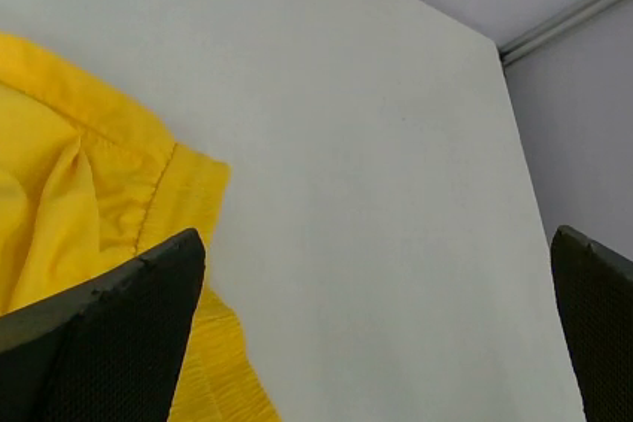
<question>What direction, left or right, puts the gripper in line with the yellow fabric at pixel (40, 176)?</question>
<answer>Left</answer>
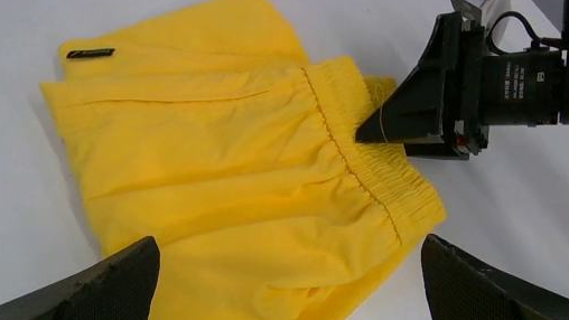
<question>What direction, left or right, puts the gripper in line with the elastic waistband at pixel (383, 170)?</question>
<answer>Right</answer>
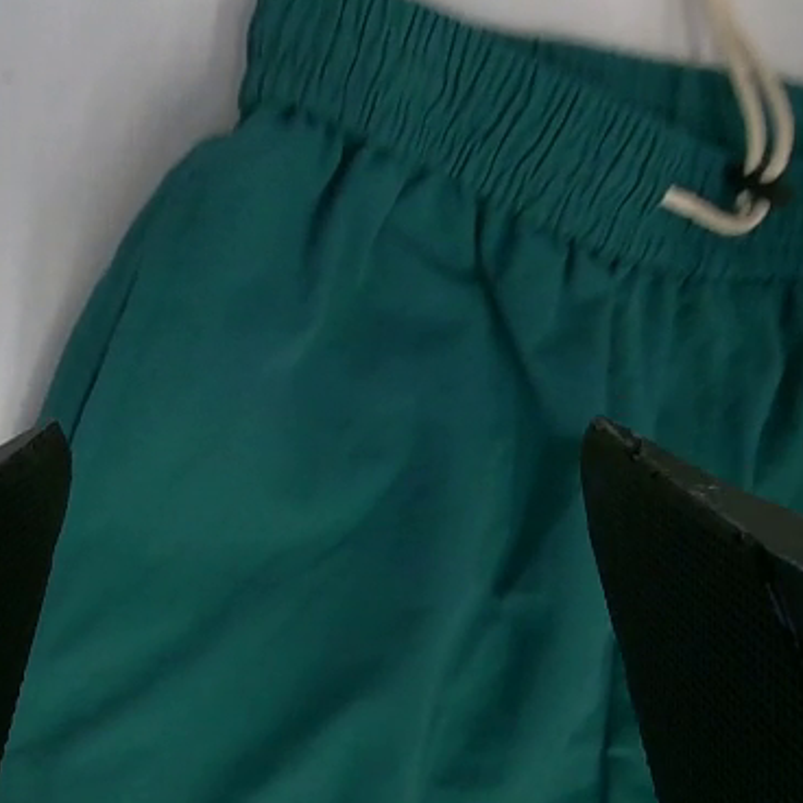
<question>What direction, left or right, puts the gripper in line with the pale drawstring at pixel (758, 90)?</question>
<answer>Right</answer>
